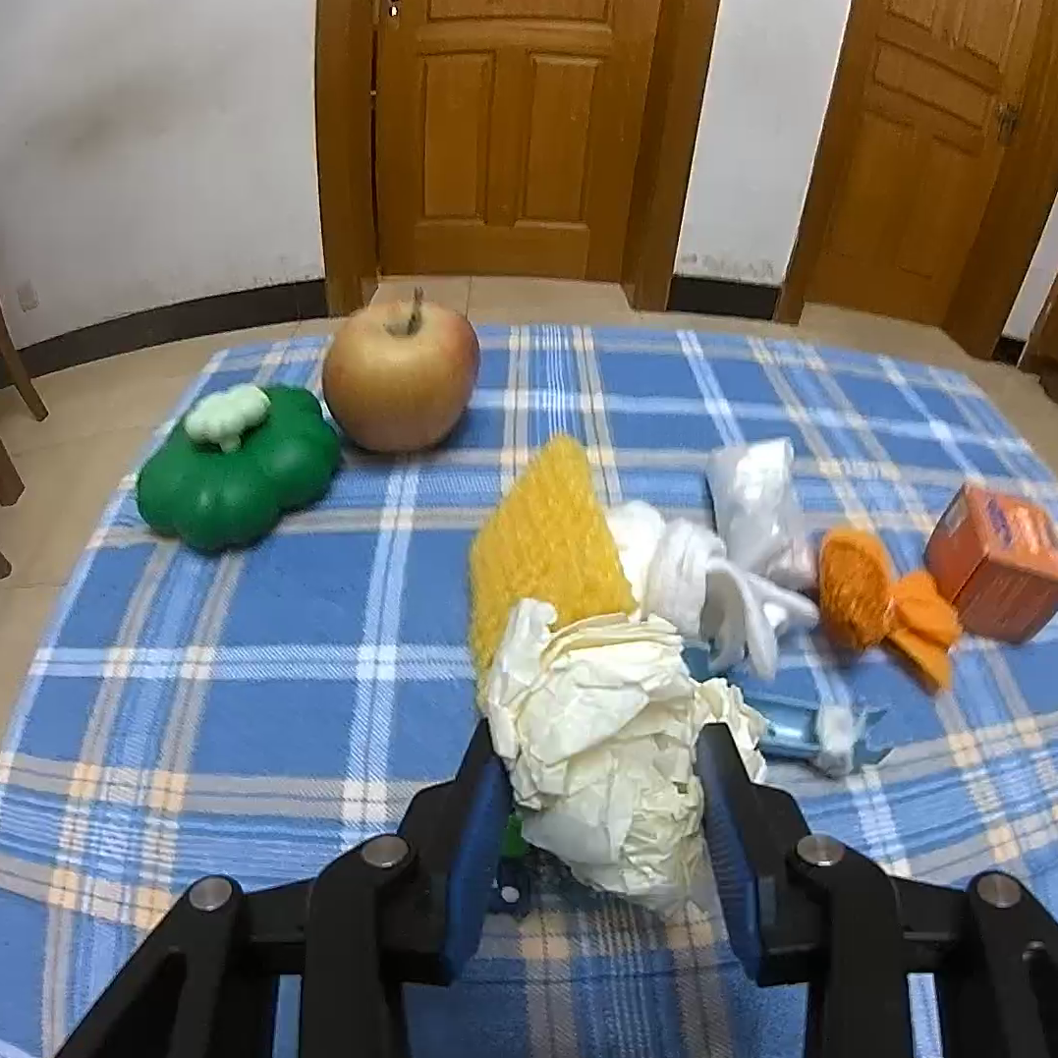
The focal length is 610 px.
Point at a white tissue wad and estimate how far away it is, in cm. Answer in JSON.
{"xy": [598, 711], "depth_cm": 10.4}
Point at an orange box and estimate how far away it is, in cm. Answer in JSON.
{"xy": [997, 556], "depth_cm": 18.9}
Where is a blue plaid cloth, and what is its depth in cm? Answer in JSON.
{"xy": [244, 715], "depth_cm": 16.3}
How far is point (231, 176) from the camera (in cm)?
108.1
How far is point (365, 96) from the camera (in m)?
1.16
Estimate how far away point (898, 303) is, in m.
1.93
